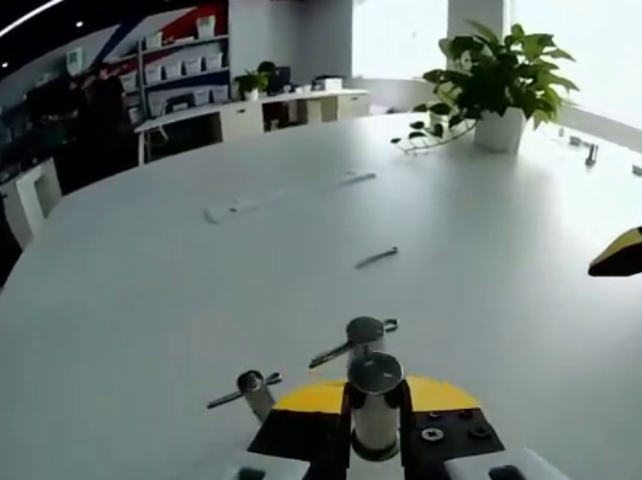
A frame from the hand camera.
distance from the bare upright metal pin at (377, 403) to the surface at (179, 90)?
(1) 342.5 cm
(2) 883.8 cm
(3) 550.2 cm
3
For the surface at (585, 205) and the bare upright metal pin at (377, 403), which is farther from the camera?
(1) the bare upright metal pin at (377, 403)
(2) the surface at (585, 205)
2
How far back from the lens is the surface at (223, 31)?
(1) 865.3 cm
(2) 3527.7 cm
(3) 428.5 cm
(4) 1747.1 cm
3
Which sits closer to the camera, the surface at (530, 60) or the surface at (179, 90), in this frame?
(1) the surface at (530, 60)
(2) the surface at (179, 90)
1
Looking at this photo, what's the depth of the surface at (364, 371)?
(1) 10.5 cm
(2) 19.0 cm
1
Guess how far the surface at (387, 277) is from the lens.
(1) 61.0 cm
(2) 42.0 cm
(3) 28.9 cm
3
